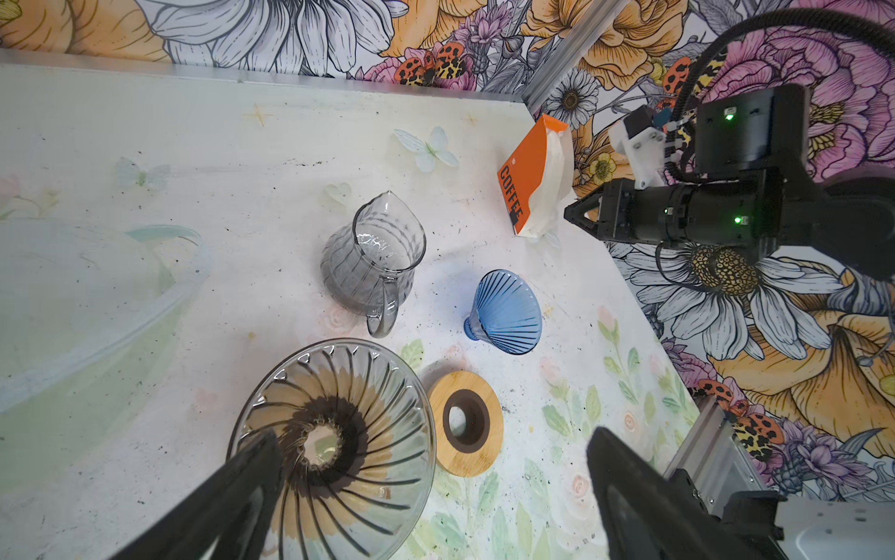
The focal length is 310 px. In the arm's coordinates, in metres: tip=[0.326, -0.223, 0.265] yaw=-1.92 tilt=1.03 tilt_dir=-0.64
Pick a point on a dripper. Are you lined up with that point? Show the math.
Dripper: at (339, 412)
Going straight down, the gripper lands at: (331, 454)
Offset right in the picture ~ -0.002 m
Offset up in the picture ~ 0.025 m
Picture right, in the arm's axes = (cos(yaw), sin(yaw)) = (cos(-1.92), sin(-1.92)) = (-0.342, -0.940)
Picture up, in the arm's axes = (-sin(yaw), cos(yaw)) = (0.940, -0.342)
Move = offset right * picture right + offset up * picture up = -0.002 * (-0.342, -0.940) + 0.025 * (0.940, -0.342) = (0.024, -0.007) m
Target = tip + move = (0.326, -0.223) + (0.024, -0.007) = (0.350, -0.230) m
Distance to move = sqrt(0.024**2 + (-0.007)**2) = 0.025 m
Lined up (within 0.02 m)? 0.025 >= 0.02, so no
